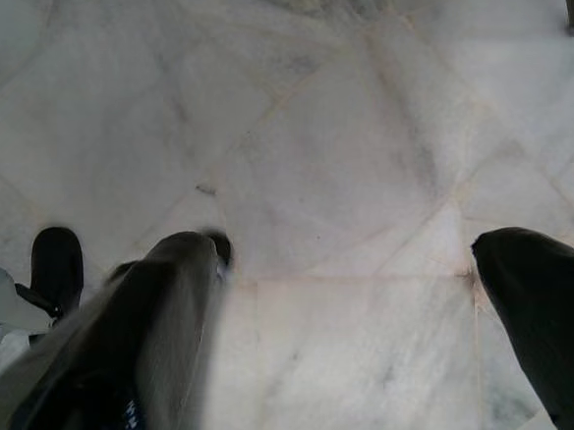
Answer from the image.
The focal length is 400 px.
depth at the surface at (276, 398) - 25.4 inches
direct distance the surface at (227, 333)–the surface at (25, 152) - 16.5 inches
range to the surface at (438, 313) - 25.9 inches
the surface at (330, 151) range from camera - 25.0 inches
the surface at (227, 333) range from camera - 24.9 inches
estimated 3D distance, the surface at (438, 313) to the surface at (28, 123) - 28.3 inches
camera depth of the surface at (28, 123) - 23.4 inches
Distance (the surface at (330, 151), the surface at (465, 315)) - 14.1 inches
